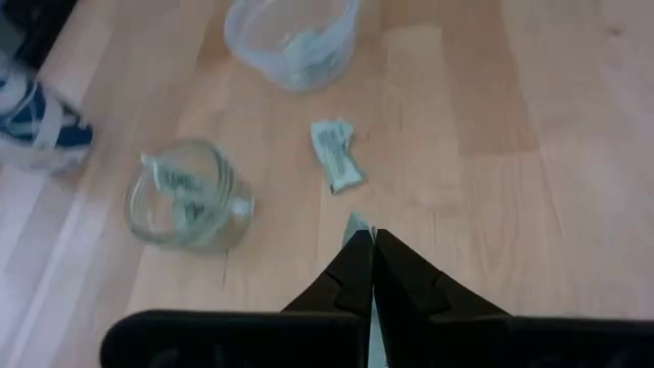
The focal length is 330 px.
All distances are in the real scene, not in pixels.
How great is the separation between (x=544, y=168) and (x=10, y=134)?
1.236 ft

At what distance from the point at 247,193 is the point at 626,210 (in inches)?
9.07

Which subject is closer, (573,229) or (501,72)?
(573,229)

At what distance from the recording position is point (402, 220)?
0.207m

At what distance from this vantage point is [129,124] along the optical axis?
312mm

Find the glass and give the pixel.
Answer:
(189,194)

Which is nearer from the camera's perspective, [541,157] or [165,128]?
[541,157]

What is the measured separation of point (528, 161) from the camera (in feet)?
0.667

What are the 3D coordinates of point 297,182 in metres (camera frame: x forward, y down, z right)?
(0.238, -0.004, -0.023)

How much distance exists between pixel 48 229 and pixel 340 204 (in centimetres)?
25.6

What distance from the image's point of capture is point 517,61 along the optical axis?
235mm

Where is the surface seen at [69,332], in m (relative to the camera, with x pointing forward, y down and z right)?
(0.232, 0.103, -0.184)

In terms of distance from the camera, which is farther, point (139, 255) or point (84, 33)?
point (84, 33)

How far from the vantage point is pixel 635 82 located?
0.207 metres

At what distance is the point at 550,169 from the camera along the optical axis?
0.649ft

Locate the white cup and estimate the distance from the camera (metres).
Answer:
(291, 37), 0.296 metres

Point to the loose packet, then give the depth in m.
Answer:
(335, 153), 0.235 m

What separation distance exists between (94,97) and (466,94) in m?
0.362

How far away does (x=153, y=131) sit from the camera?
299mm

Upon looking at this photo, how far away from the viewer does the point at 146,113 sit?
31.2 cm
